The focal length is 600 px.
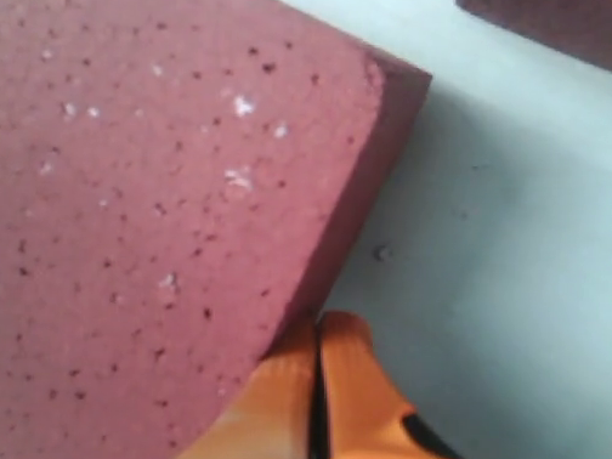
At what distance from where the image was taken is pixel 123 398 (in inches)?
4.31

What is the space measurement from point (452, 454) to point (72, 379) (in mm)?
71

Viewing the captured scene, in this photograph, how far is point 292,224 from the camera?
95 millimetres

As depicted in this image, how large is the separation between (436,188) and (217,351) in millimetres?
71

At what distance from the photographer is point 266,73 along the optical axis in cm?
9.1

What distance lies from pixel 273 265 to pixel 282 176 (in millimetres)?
15

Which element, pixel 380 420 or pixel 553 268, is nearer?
pixel 380 420

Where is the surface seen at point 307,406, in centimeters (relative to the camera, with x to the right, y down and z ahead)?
(0.0, 2.5, 8.6)

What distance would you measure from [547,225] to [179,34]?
94mm

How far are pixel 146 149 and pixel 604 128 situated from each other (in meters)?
0.101

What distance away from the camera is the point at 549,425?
0.145 m

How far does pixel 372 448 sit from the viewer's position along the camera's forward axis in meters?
0.074

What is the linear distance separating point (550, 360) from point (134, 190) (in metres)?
0.104

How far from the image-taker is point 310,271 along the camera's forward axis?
100mm

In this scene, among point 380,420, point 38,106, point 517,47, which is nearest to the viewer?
point 380,420

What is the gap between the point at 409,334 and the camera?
0.153 m

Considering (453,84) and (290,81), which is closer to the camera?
(290,81)

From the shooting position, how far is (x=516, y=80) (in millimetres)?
138

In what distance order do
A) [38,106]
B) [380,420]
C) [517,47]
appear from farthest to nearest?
[517,47]
[38,106]
[380,420]

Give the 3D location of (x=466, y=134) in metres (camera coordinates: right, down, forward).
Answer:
(0.039, -0.023, 0.143)

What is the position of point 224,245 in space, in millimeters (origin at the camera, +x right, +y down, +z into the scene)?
(-13, 3, 99)

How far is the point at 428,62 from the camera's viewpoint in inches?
5.64

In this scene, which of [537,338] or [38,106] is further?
[537,338]
